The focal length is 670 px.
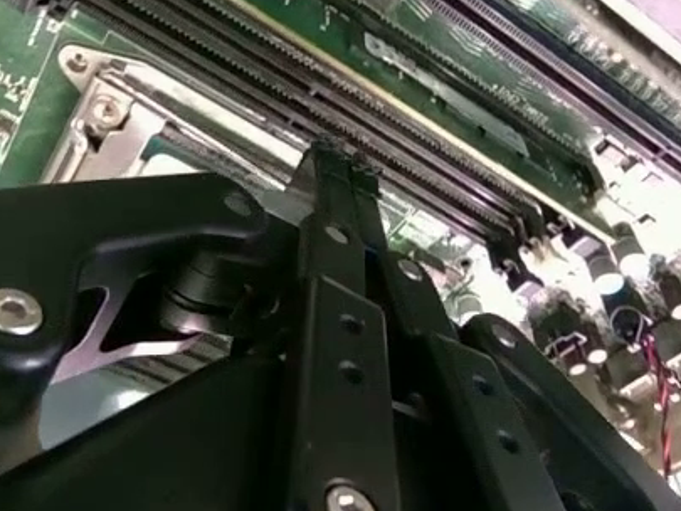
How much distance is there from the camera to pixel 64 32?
0.159 metres

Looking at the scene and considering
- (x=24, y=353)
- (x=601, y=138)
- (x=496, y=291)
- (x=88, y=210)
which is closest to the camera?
(x=24, y=353)

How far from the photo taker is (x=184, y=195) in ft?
0.345

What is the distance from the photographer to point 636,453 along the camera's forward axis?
10.4 cm

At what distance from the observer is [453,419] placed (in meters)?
0.086

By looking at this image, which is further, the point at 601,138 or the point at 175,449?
the point at 601,138

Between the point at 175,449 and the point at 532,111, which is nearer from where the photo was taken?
the point at 175,449

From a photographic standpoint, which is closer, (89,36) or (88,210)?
(88,210)

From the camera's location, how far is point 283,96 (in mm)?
169

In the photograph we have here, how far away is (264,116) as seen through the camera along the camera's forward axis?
17.2cm

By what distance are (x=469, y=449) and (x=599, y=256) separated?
140mm

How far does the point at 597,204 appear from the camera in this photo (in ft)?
0.555

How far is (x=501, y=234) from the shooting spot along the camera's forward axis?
19.5 cm

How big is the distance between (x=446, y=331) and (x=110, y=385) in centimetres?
17.7

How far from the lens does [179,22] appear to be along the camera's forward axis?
0.514ft

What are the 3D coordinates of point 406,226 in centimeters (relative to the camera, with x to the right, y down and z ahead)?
(1.9, -0.9, 19.9)

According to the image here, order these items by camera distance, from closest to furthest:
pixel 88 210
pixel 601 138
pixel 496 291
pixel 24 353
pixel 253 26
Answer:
pixel 24 353 → pixel 88 210 → pixel 253 26 → pixel 601 138 → pixel 496 291

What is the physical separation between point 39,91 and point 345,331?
12.5cm

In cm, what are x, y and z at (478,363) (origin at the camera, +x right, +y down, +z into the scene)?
(1.9, 1.5, 9.8)

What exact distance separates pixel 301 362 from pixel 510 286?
0.122 metres

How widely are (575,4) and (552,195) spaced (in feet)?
0.240

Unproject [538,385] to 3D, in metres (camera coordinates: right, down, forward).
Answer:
(0.032, 0.021, 0.111)
